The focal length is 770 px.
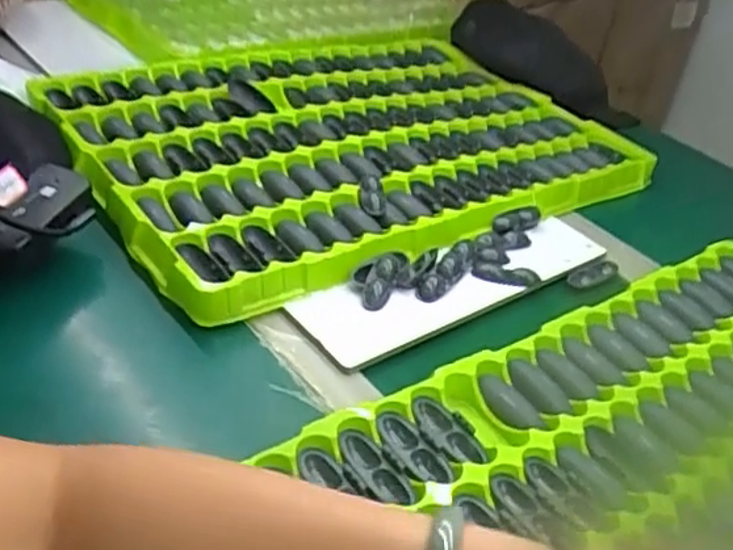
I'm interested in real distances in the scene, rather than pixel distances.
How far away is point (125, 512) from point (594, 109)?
791mm

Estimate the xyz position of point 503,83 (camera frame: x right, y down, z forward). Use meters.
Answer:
(0.178, -0.249, 1.007)

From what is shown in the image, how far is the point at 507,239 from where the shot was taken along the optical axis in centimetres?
71.2

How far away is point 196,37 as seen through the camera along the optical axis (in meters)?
1.035

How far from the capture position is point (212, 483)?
307 mm

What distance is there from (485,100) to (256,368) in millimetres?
544

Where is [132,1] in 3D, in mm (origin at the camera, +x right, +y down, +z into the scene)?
(-330, -385, 1073)

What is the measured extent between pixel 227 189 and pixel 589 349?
0.343 m

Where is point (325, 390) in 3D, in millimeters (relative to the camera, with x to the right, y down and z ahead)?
(-30, 84, 560)

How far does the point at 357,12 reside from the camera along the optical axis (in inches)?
45.28

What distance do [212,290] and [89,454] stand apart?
264 millimetres

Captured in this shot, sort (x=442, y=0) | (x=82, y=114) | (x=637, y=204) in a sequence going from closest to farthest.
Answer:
1. (x=82, y=114)
2. (x=637, y=204)
3. (x=442, y=0)

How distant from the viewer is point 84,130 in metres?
0.753

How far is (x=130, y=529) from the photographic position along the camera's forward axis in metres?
0.305

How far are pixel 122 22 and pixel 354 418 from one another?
79.7 centimetres

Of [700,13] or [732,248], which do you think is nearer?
[732,248]

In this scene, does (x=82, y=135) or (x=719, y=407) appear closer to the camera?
(x=719, y=407)

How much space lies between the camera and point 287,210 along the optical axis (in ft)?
2.247

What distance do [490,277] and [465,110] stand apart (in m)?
0.319

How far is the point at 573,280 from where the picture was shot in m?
0.702

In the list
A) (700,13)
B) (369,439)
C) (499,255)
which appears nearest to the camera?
(369,439)

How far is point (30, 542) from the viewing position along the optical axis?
0.293 metres

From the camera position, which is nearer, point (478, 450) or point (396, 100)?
point (478, 450)
